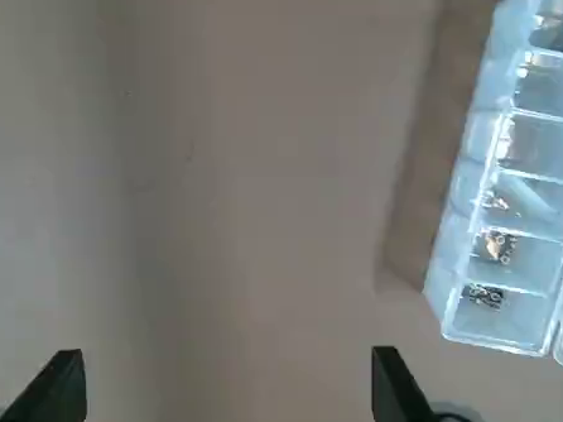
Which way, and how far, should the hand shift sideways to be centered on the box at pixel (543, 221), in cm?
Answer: 28.0 cm right
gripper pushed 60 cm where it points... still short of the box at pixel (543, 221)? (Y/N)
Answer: N
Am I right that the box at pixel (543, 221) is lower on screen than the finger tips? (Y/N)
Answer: N
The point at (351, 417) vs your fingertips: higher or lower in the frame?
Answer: lower
